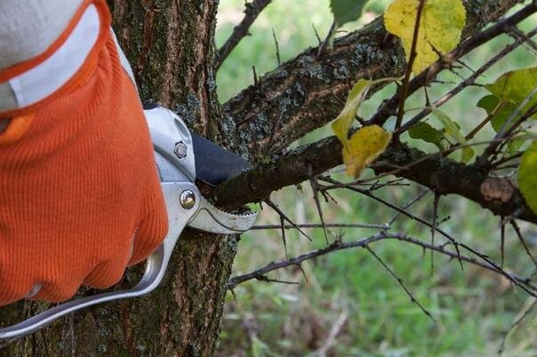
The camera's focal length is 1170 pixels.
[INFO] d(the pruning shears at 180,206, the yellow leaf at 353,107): 19.6 centimetres
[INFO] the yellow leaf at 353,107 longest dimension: 3.7 centimetres
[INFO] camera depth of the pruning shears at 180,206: 75.7 centimetres
